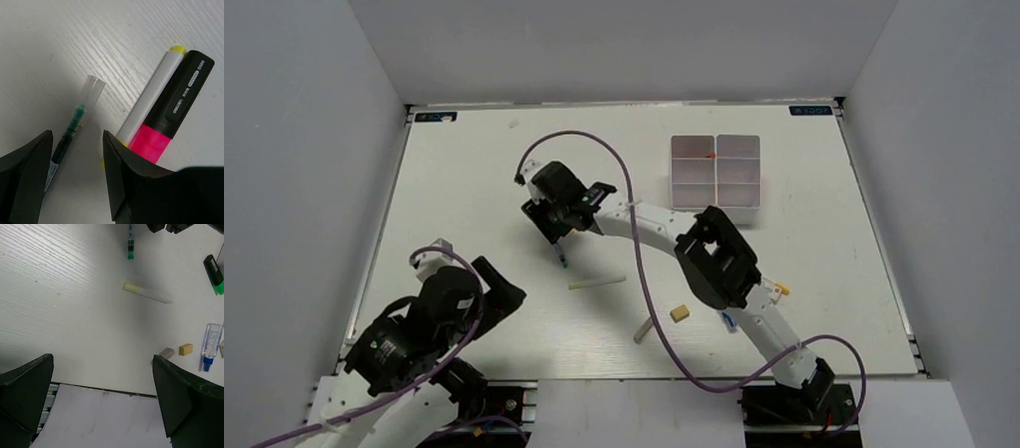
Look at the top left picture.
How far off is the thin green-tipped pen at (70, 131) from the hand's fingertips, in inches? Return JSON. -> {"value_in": 0.5}
